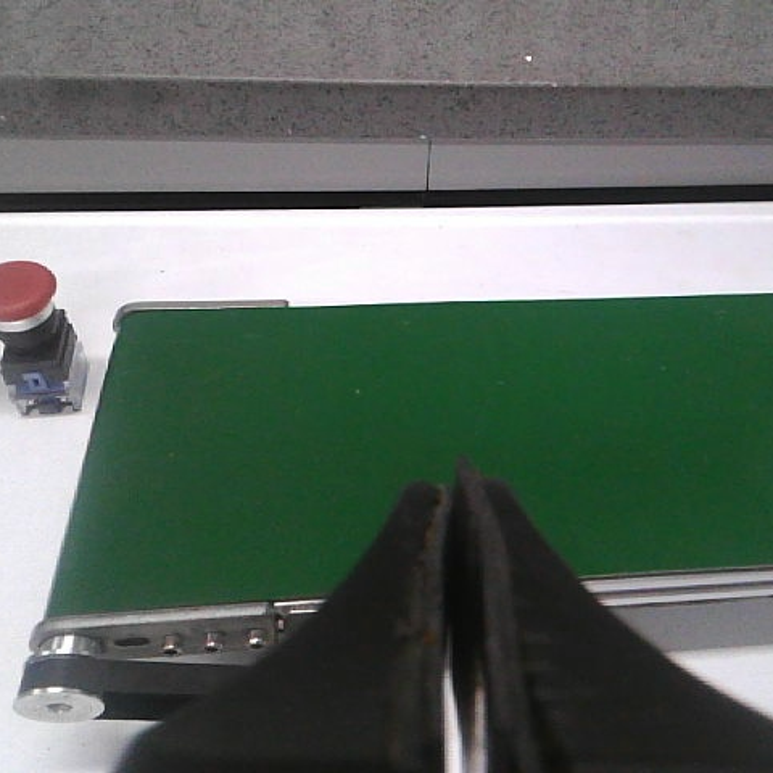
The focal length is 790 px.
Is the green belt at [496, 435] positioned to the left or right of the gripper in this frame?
right
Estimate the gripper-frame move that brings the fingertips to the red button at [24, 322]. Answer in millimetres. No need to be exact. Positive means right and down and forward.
-191, 43, 254
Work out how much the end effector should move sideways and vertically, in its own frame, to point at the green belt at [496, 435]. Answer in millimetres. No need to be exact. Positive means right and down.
23, 80
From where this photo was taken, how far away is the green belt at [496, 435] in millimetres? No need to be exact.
340
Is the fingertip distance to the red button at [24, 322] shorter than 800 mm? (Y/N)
Y
